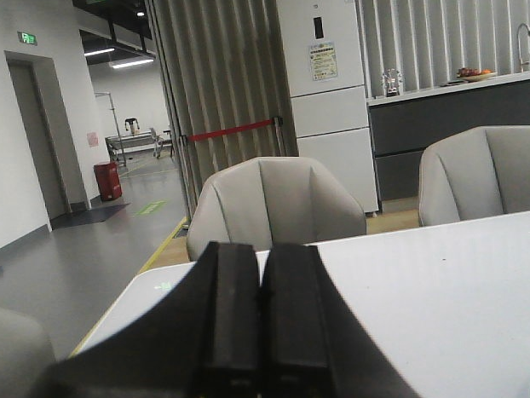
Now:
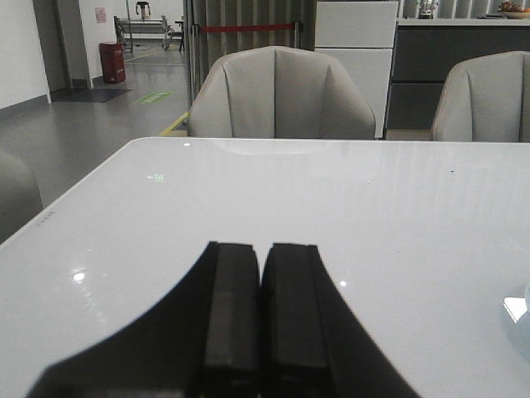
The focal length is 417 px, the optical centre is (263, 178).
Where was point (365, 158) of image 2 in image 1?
[361, 258]
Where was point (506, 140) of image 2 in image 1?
[490, 212]
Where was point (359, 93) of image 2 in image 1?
[343, 188]
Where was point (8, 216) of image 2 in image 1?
[24, 383]
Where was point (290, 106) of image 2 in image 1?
[282, 210]
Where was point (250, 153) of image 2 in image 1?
hidden
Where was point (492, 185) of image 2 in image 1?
[484, 269]
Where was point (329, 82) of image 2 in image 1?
[313, 182]
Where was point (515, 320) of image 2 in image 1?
out of view
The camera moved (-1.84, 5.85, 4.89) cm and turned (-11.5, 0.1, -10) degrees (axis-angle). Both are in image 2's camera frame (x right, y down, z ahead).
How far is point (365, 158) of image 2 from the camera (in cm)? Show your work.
In image 1: (361, 258)
Lens distortion: small
Corrected for the turn = (361, 258) rotated by (11.5, -0.1, 10) degrees = (350, 189)
Shift in y = 189 − 158 = 31 px
Pixels from centre = 189 − 178 = 11 px
Depth = (focal length × move down − pixels from centre × move ahead) ÷ shift = (417 × 5.85 − 11 × 4.89) ÷ 31 = (2439.45 − 53.79) ÷ 31 = 2385.66 ÷ 31 = 77.0 cm
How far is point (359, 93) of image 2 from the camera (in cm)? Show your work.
In image 1: (343, 188)
Lens distortion: small
Corrected for the turn = (343, 188) rotated by (11.5, -0.1, 10) degrees = (348, 118)
Shift in y = 118 − 93 = 25 px
Pixels from centre = 118 − 178 = -60 px
Depth = (focal length × move down − pixels from centre × move ahead) ÷ shift = (417 × 5.85 − (-60) × 4.89) ÷ 25 = (2439.45 − (-293.4)) ÷ 25 = 2732.85 ÷ 25 = 109.3 cm
